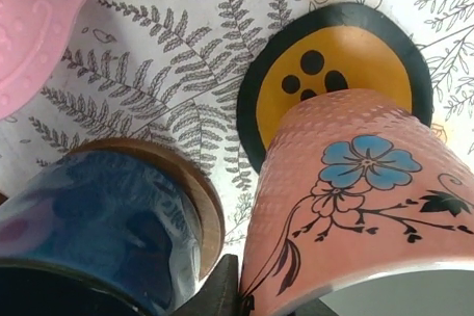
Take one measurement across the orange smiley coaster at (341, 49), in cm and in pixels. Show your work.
Actual size ≈ 7.6 cm
Edge pixels: (238, 103), (420, 54)
Apparent size = √((420 − 238)² + (103 − 54)²) = 188 px
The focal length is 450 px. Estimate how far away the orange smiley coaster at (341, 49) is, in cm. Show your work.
Depth = focal length × actual size ÷ apparent size = 450 × 7.6 ÷ 188 = 18.2 cm
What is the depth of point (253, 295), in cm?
10.2
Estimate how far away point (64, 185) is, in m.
0.161
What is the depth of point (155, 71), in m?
0.188
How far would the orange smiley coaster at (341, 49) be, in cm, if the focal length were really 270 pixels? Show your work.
Depth = focal length × actual size ÷ apparent size = 270 × 7.6 ÷ 188 = 10.9 cm
